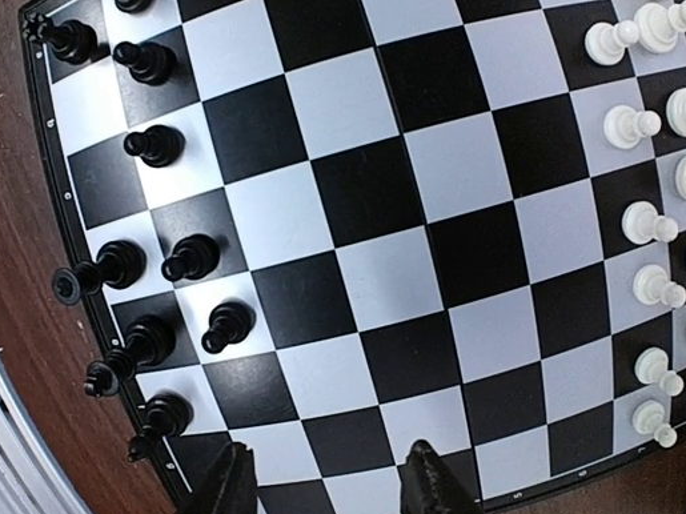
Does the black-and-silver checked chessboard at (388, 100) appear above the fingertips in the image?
Yes
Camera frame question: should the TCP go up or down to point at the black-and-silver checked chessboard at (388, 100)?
Up
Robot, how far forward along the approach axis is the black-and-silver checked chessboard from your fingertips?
8.8 cm
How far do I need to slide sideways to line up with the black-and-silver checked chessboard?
Right: 2.1 cm
